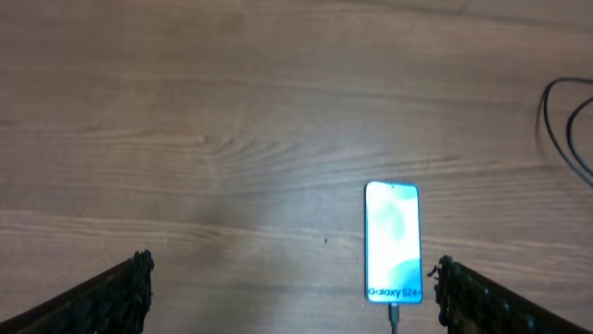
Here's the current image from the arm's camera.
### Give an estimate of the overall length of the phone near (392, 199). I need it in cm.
15.8cm

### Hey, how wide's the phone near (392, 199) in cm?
7.4cm

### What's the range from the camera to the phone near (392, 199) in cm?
41.9cm

